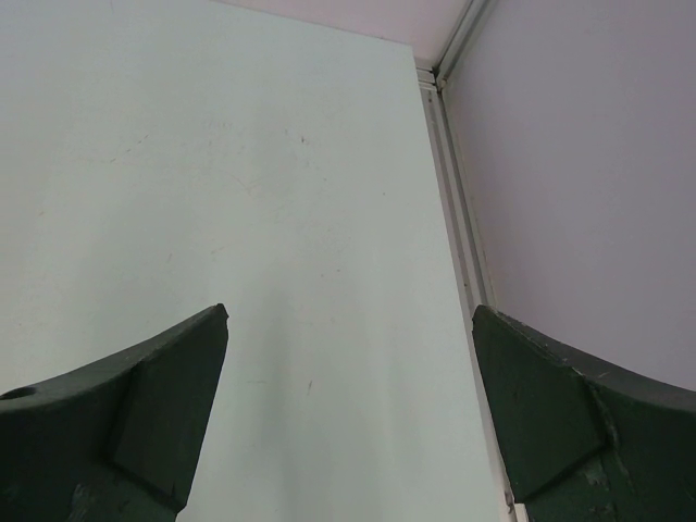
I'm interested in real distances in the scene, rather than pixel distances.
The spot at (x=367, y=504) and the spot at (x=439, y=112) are 54.1 cm apart.
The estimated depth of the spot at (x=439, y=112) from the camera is 65.2 cm.
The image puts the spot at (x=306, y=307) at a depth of 41.0 cm.
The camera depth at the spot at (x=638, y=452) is 6.3 cm.
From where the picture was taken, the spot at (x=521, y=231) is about 51.1 cm away.
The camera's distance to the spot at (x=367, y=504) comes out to 34.6 cm.
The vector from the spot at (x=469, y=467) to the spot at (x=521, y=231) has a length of 27.6 cm.
